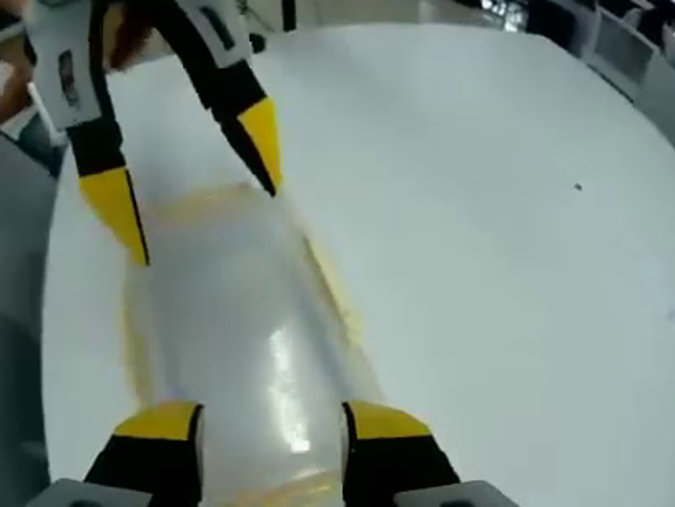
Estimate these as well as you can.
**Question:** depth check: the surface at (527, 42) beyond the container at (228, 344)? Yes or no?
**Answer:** Yes

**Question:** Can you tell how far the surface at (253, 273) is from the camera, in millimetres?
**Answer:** 264 mm

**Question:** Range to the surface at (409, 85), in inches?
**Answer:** 17.9 in

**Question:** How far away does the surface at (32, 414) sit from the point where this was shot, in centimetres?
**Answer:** 17.7 cm

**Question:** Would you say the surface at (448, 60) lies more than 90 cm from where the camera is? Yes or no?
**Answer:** No

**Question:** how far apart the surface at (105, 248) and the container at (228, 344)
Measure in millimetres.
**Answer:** 147 mm

